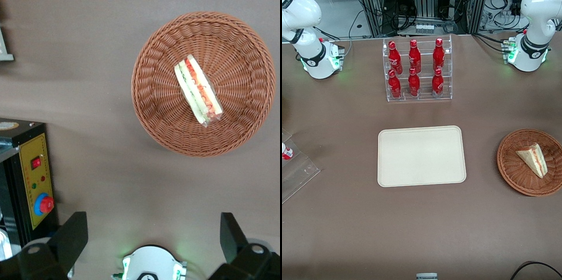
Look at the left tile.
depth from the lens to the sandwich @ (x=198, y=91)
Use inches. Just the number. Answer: 16.7
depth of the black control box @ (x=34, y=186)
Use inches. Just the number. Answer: 22.0
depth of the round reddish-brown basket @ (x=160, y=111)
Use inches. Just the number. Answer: 20.9
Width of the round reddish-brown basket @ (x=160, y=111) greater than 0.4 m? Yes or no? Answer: No.
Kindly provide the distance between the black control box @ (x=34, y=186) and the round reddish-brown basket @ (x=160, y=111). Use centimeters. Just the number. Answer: 36.4
